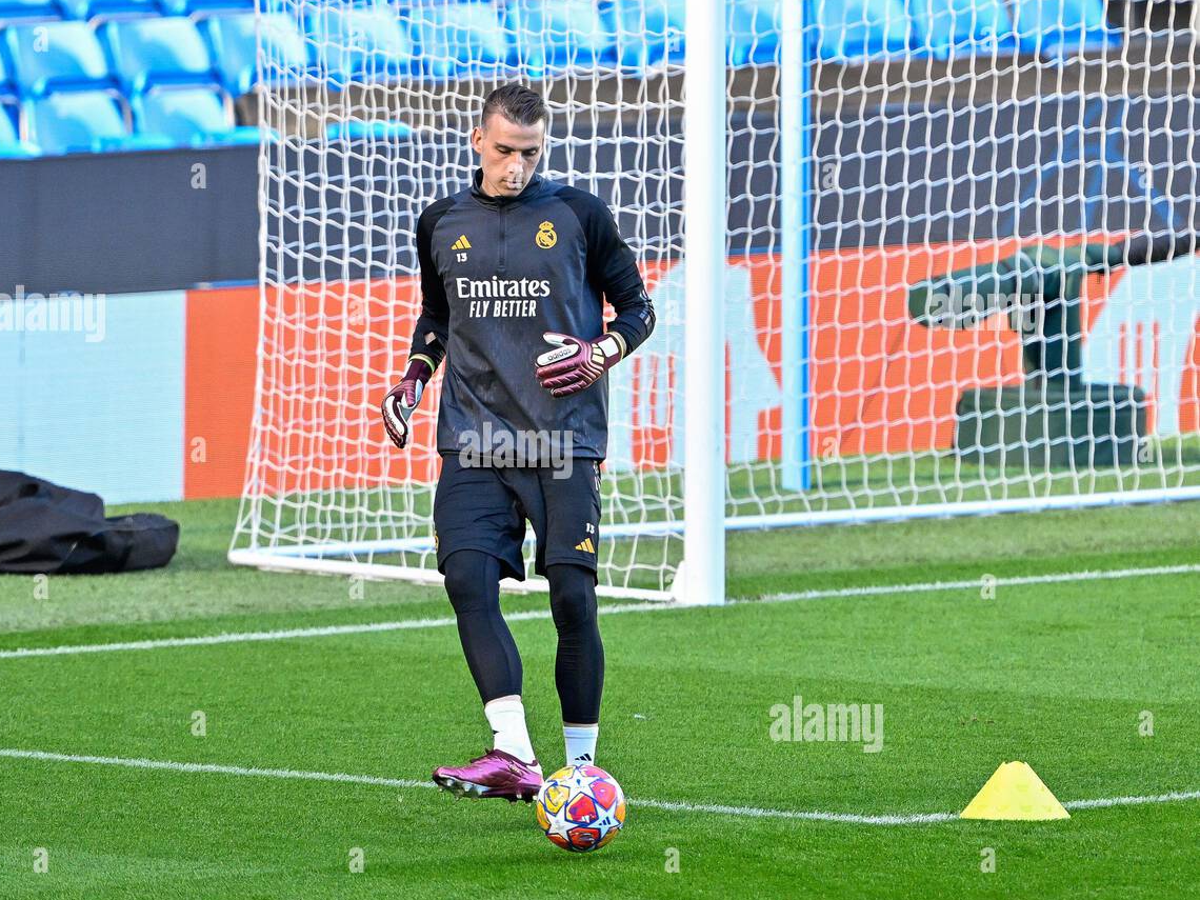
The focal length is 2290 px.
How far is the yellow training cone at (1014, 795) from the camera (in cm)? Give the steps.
Endpoints: (960, 813), (1070, 815)
Real size ≈ 24.6 cm
Apparent size = √((1070 - 960)² + (815 - 813)²) = 110 px
Depth = focal length · real size / apparent size = 2290 · 24.6 / 110 = 512.1 cm
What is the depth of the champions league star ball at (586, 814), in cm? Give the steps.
Endpoints: (535, 808), (626, 808)
Real size ≈ 19.3 cm
Apparent size = 626 - 535 = 91 px
Depth = focal length · real size / apparent size = 2290 · 19.3 / 91 = 485.7 cm
